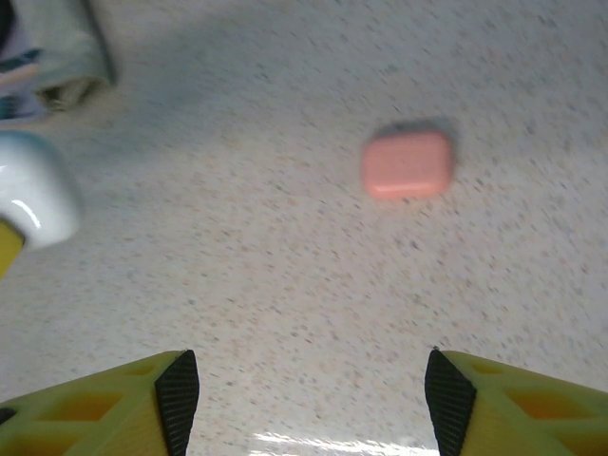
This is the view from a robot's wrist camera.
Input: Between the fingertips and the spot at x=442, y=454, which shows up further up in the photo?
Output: the fingertips
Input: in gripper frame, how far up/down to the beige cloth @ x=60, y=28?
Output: up 9.2 cm
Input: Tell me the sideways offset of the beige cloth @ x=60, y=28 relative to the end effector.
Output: left 24.2 cm
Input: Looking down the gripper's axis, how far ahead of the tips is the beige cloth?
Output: 34.1 cm
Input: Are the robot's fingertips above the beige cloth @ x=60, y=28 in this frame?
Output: no
